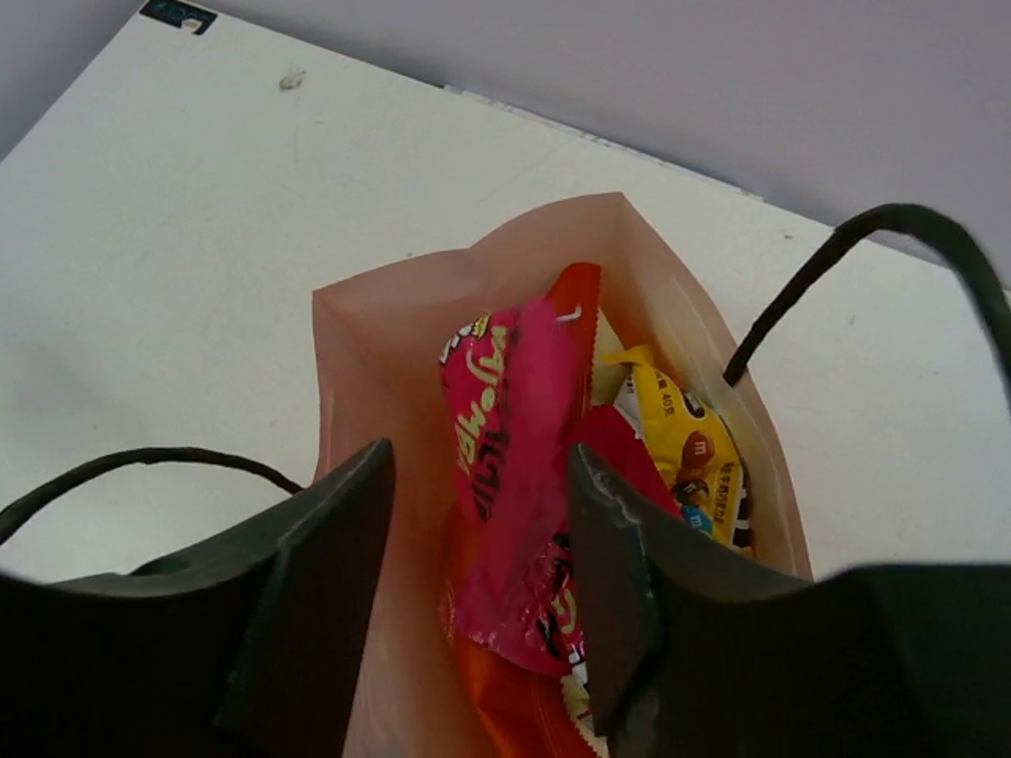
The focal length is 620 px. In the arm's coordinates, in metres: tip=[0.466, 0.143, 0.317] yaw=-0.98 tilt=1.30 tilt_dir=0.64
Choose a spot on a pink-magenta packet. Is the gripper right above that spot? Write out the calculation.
Pink-magenta packet: at (514, 452)
Spot straight below the gripper: (503, 490)
Offset right in the image ~ 0.004 m
Offset up in the image ~ 0.009 m
Image right, in the arm's axes = (cos(yaw), sin(yaw)) = (cos(-0.98), sin(-0.98)) = (0.557, -0.830)
Image up, in the arm's axes = (-sin(yaw), cos(yaw)) = (0.830, 0.557)
Move = offset right * image right + offset up * image up = 0.004 * (0.557, -0.830) + 0.009 * (0.830, 0.557) = (0.010, 0.002) m
New position = tip + move = (0.466, 0.143) + (0.010, 0.002) = (0.476, 0.145) m
Length of the move = sqrt(0.010**2 + 0.002**2) = 0.010 m
Lined up (within 0.02 m)? 0.010 < 0.02, so yes
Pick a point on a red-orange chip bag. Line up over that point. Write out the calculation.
Red-orange chip bag: at (539, 705)
Spot straight below the gripper: (503, 490)
Offset right in the image ~ 0.004 m
Offset up in the image ~ -0.058 m
Image right, in the arm's axes = (cos(yaw), sin(yaw)) = (cos(-0.98), sin(-0.98)) = (0.557, -0.830)
Image up, in the arm's axes = (-sin(yaw), cos(yaw)) = (0.830, 0.557)
Move = offset right * image right + offset up * image up = 0.004 * (0.557, -0.830) + (-0.058) * (0.830, 0.557) = (-0.046, -0.036) m
New position = tip + move = (0.466, 0.143) + (-0.046, -0.036) = (0.420, 0.107) m
Length of the move = sqrt((-0.046)**2 + (-0.036)**2) = 0.058 m
Already lined up (within 0.02 m)? 0.058 >= 0.02, so no
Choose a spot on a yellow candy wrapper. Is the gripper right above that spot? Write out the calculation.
Yellow candy wrapper: at (687, 452)
Spot straight below the gripper: (503, 490)
Offset right in the image ~ 0.054 m
Offset up in the image ~ 0.012 m
Image right, in the arm's axes = (cos(yaw), sin(yaw)) = (cos(-0.98), sin(-0.98)) = (0.557, -0.830)
Image up, in the arm's axes = (-sin(yaw), cos(yaw)) = (0.830, 0.557)
Move = offset right * image right + offset up * image up = 0.054 * (0.557, -0.830) + 0.012 * (0.830, 0.557) = (0.040, -0.038) m
New position = tip + move = (0.466, 0.143) + (0.040, -0.038) = (0.506, 0.105) m
Length of the move = sqrt(0.040**2 + (-0.038)**2) = 0.055 m
Lined up (within 0.02 m)? 0.055 >= 0.02, so no
